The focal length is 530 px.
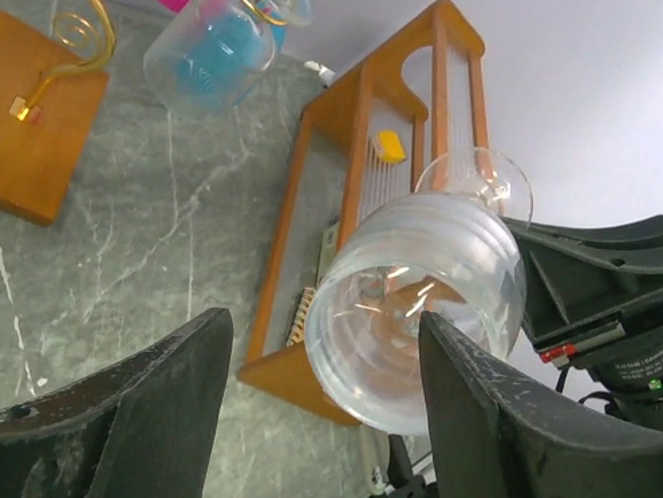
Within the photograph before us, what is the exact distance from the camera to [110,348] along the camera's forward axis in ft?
1.712

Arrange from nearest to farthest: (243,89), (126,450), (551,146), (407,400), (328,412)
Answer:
(126,450)
(407,400)
(243,89)
(328,412)
(551,146)

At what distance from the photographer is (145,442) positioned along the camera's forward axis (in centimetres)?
8.6

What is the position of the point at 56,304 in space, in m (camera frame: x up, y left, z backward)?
(-0.053, 0.261, -0.502)

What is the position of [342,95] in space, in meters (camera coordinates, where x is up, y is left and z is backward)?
(0.247, -0.018, -0.849)

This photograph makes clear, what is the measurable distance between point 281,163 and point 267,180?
53 millimetres

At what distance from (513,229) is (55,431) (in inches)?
10.53

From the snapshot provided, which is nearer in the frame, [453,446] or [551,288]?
[453,446]

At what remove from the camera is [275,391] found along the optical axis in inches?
24.74

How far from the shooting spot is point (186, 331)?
0.400 ft

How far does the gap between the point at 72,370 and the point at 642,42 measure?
0.803m

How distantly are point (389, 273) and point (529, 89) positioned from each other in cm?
73.8

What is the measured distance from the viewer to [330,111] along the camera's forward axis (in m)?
0.877

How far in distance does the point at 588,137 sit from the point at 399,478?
55.0 centimetres

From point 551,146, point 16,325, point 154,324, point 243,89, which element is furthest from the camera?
point 551,146

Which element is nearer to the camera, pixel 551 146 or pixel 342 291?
pixel 342 291

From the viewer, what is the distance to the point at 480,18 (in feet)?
2.789

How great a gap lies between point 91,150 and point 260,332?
11.15 inches

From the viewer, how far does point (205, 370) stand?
0.396ft

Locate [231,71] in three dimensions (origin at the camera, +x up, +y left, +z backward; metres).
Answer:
(0.122, 0.069, -0.363)

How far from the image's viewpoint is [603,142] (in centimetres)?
74.1

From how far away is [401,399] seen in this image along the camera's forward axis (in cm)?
16.3

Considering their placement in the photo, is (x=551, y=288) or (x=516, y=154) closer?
(x=551, y=288)
